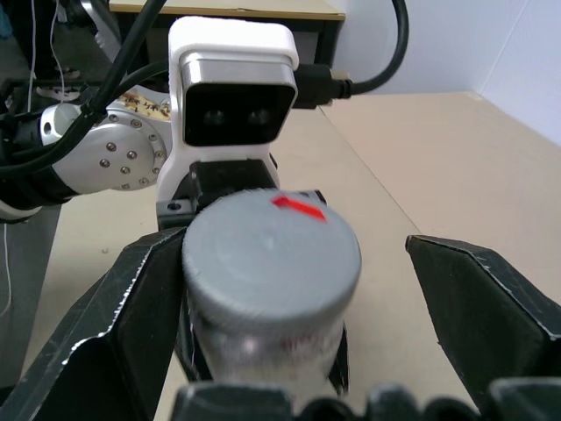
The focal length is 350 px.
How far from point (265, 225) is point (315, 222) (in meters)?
0.014

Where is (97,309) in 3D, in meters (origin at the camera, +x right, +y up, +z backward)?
(-0.031, -0.017, -0.060)

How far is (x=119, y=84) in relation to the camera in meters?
0.138

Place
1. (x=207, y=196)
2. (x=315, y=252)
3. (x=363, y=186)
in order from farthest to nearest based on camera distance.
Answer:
(x=363, y=186) → (x=207, y=196) → (x=315, y=252)

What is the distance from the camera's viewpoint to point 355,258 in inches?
3.61

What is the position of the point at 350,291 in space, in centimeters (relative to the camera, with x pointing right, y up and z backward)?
(1.8, -2.0, -8.6)

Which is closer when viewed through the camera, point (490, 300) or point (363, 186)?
point (490, 300)

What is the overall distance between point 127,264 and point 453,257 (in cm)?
7.2

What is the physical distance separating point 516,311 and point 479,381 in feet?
0.063

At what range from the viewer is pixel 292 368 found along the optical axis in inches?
3.40

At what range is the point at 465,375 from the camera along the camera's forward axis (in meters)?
0.074

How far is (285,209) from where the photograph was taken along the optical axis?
102 millimetres

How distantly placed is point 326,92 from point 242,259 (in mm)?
96

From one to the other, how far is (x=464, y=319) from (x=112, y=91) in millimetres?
142

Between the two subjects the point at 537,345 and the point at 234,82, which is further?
the point at 234,82

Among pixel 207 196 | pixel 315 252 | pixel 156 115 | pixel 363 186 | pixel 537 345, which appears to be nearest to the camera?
pixel 537 345

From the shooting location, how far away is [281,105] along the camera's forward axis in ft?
0.441

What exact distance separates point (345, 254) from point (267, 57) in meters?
0.077

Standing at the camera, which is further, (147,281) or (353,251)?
(353,251)

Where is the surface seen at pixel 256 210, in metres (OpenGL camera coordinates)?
(-0.006, 0.000, -0.101)

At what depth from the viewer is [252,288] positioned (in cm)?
7.9

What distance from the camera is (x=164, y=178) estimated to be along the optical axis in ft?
0.553

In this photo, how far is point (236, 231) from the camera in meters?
0.092
